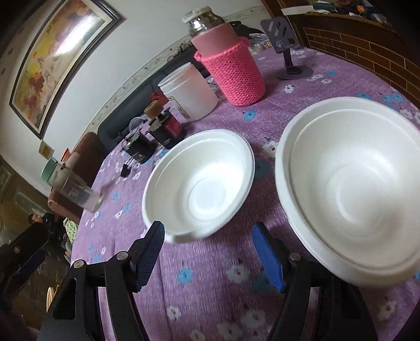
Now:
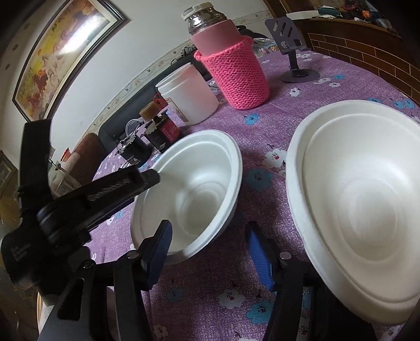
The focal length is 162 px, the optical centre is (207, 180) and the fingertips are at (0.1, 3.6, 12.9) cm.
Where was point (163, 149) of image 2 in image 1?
[168, 146]
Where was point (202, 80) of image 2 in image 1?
[201, 78]
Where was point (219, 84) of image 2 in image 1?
[219, 83]
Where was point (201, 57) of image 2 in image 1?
[201, 58]
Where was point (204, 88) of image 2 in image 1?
[204, 86]
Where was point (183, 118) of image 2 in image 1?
[185, 115]
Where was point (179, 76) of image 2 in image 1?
[180, 76]
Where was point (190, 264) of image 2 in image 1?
[198, 246]
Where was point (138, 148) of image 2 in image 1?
[143, 144]
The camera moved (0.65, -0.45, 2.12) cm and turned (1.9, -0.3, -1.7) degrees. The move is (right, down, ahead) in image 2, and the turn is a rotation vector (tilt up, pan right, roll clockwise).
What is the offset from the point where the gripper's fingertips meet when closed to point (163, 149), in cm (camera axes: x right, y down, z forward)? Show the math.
Match in image 1: (168, 146)
Lens distortion: small
With the camera's turn undone = (168, 146) rotated by (-1.9, 0.3, 1.7) degrees = (170, 150)
Parallax in x = 170 − 163 = 7 px, too small to triangulate
Estimated depth ≈ 28.2 cm
Right of the camera ≈ -7.9 cm
Down from the camera ≈ -5.6 cm
From the fingertips = (right, down, depth) − fingertips = (-7.9, -5.6, 28.2) − (0.1, 3.6, 12.9) = (-8.0, -9.2, 15.3) cm
Would the fingertips close on that exact spot? no
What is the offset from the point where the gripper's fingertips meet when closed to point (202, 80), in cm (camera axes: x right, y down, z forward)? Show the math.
Match in image 1: (201, 78)
Lens distortion: too large to triangulate
Estimated depth ≈ 25.4 cm
Right of the camera ≈ -1.0 cm
Down from the camera ≈ -18.5 cm
From the fingertips = (right, down, depth) − fingertips = (-1.0, -18.5, 25.4) − (0.1, 3.6, 12.9) = (-1.1, -22.1, 12.5) cm
Would the fingertips close on that exact spot? no
